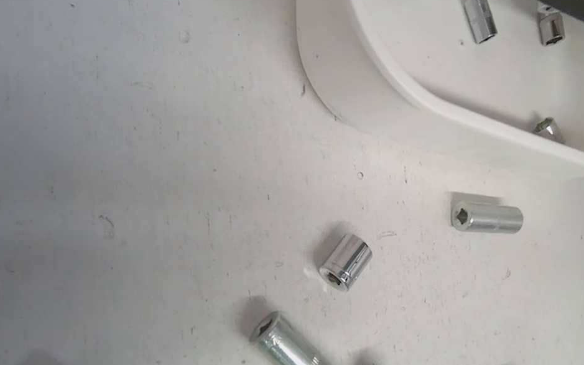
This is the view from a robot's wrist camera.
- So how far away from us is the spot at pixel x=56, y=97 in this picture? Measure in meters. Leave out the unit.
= 0.168
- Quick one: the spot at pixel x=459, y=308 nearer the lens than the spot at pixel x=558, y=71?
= yep
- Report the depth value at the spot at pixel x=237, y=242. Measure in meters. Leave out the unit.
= 0.185
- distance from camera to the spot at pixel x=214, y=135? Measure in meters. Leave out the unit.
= 0.190
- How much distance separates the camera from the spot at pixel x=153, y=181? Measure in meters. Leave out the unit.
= 0.176
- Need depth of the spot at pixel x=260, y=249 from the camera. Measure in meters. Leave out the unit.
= 0.189
